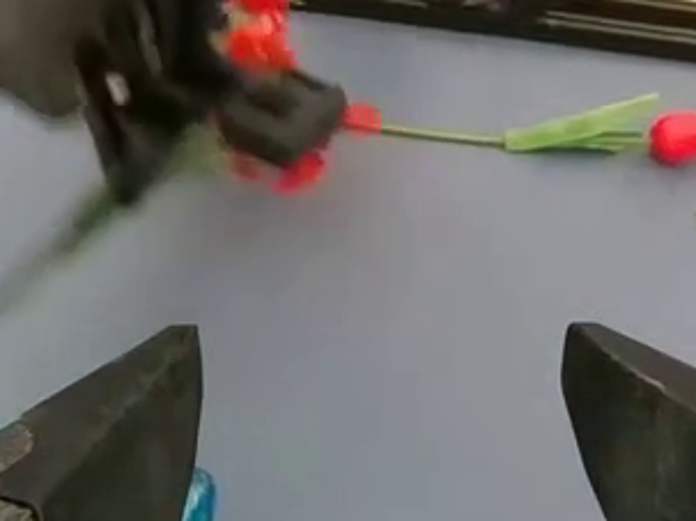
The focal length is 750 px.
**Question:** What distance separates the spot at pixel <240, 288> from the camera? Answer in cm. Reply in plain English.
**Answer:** The spot at pixel <240, 288> appears at a camera distance of 41.2 cm.

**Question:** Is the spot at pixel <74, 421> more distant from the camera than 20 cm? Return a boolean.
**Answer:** False

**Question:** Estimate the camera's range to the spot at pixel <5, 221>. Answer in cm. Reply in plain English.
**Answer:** The depth at the spot at pixel <5, 221> is 42.3 cm.

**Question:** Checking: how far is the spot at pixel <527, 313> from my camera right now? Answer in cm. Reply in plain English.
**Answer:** The depth at the spot at pixel <527, 313> is 42.5 cm.

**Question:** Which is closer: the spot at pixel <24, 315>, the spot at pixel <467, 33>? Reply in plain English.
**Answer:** Comparing the spot at pixel <24, 315> and the spot at pixel <467, 33>, the smaller distance from the camera belongs to the spot at pixel <24, 315>.

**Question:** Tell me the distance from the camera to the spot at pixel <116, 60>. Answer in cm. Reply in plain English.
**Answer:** The spot at pixel <116, 60> is at a depth of 26.5 cm.

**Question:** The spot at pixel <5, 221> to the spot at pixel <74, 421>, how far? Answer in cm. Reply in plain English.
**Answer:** Straight-line distance, the spot at pixel <5, 221> to the spot at pixel <74, 421>: 39.1 cm.

